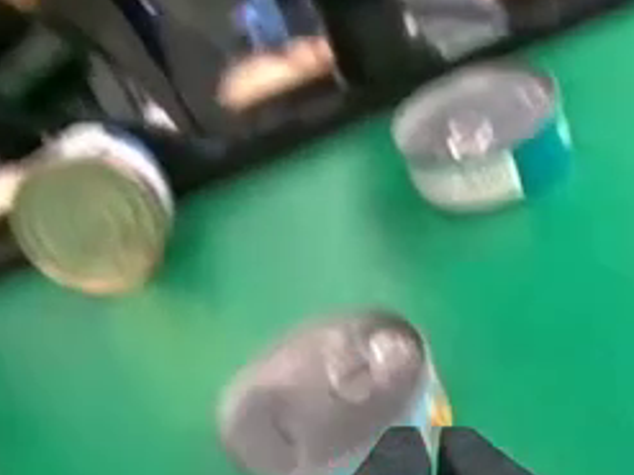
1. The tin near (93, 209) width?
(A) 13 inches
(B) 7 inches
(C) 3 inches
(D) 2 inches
(C) 3 inches
